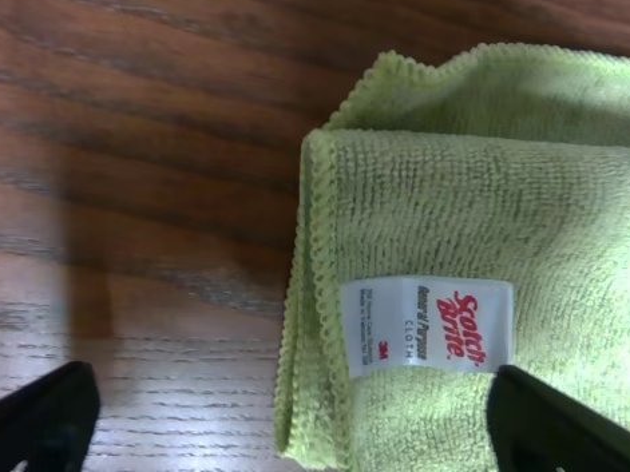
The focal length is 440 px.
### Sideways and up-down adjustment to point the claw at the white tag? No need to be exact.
32 mm to the right, 10 mm up.

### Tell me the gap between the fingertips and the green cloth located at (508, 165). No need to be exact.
Approximately 69 mm.

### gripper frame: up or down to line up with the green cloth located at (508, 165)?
Up.

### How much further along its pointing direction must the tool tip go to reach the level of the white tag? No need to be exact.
Approximately 10 mm.

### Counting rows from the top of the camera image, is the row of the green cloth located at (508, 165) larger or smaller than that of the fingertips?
Smaller.

